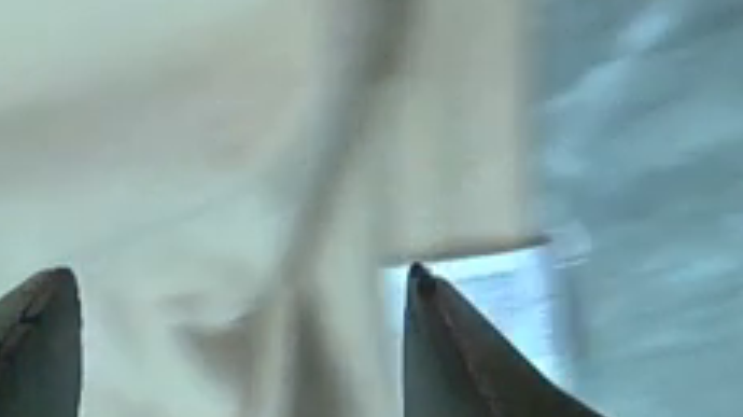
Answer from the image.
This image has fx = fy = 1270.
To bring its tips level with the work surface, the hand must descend 3.7 inches.
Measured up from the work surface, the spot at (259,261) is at 0.0 inches.
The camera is 8.7 inches above the work surface.
